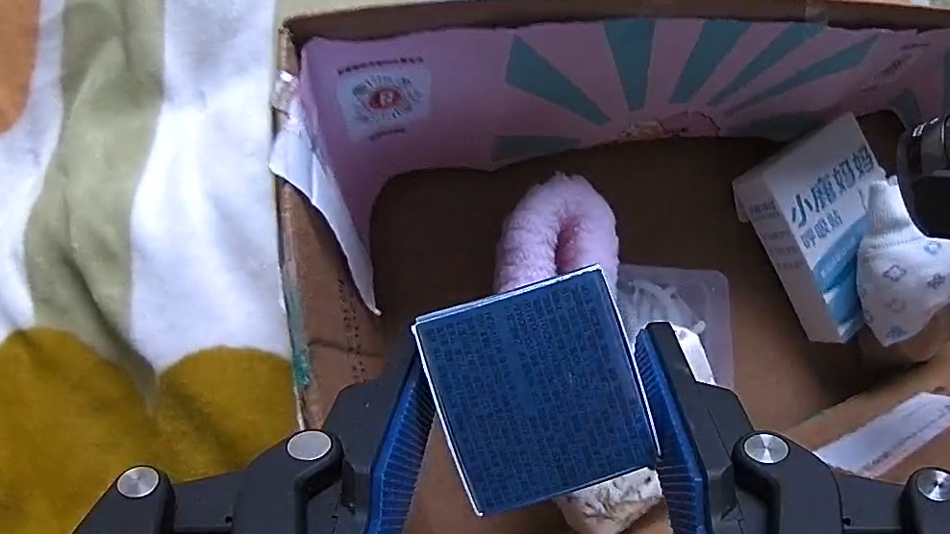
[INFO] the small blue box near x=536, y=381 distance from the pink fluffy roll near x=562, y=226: 0.114 metres
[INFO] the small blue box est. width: 0.035 metres
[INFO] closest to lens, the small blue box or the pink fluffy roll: The small blue box
